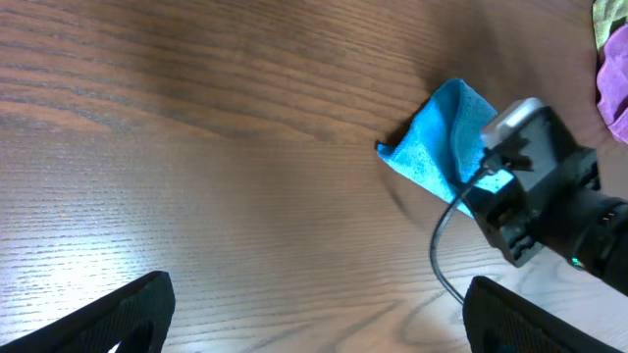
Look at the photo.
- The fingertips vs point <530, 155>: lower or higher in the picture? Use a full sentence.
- In the picture, the fingertips appear lower than point <530, 155>.
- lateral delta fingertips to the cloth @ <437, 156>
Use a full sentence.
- The left/right displacement of the cloth @ <437, 156> relative to the tool tip is 5.0 inches to the right.
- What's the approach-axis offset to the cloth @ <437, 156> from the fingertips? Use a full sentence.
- Depth-wise, along the approach, the cloth @ <437, 156> lies in front of the fingers by 9.5 inches.
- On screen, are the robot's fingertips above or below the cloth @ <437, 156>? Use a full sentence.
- In the image, the robot's fingertips are below the cloth @ <437, 156>.
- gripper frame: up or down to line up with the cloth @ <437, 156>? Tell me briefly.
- Go down.
